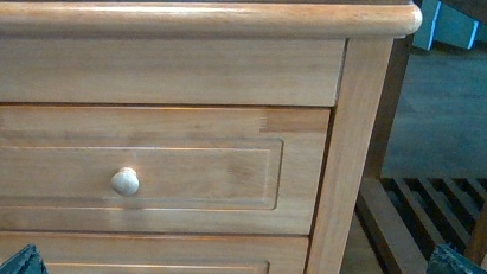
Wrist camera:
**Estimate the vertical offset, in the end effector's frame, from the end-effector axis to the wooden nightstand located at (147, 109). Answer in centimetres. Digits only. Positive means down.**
10.9

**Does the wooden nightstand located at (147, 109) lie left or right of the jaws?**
left

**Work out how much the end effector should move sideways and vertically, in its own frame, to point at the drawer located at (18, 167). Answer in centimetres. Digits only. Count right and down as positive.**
-17.0, 17.0

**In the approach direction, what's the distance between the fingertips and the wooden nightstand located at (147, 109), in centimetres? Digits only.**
30.4

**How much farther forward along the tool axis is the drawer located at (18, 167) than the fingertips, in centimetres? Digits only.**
30.4

